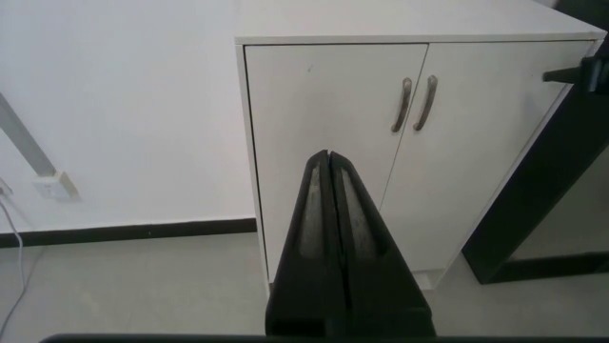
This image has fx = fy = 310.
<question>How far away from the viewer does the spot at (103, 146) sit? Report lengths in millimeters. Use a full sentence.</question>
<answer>The spot at (103, 146) is at a depth of 733 millimeters.</answer>
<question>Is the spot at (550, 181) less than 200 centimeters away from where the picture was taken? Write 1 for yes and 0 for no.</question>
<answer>1</answer>
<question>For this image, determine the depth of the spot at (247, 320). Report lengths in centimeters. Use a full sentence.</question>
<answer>From where the picture was taken, the spot at (247, 320) is about 81.9 centimeters away.</answer>
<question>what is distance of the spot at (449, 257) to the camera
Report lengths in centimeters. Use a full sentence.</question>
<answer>The range from the camera to the spot at (449, 257) is 76.6 centimeters.</answer>
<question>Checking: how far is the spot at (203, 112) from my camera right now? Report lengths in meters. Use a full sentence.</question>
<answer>In camera coordinates, the spot at (203, 112) has a depth of 0.698 meters.</answer>
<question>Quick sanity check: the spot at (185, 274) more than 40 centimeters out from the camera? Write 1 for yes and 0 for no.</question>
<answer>1</answer>
